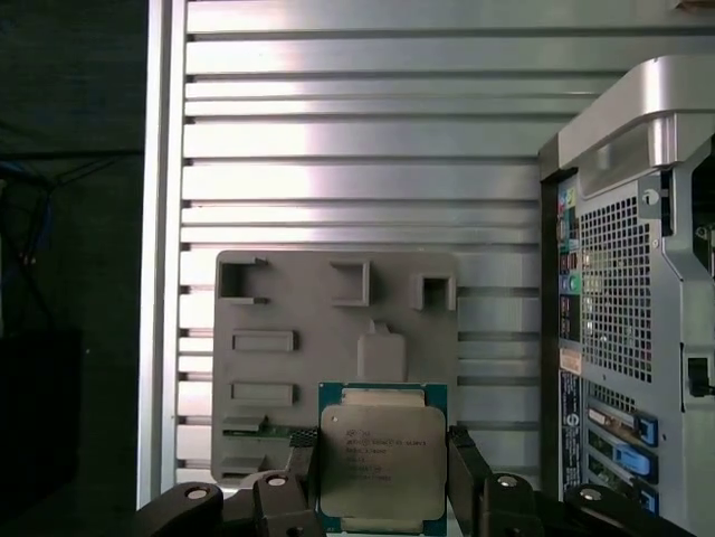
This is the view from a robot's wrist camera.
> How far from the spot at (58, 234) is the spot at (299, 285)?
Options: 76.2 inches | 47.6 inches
47.6 inches
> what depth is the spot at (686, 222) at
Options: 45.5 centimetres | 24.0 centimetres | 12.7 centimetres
24.0 centimetres
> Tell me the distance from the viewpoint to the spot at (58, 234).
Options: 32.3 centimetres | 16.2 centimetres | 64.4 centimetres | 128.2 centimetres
128.2 centimetres
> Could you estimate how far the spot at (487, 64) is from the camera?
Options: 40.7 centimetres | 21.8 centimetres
40.7 centimetres
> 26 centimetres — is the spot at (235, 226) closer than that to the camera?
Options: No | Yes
No
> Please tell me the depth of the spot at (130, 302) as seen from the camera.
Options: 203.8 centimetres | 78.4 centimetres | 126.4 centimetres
126.4 centimetres
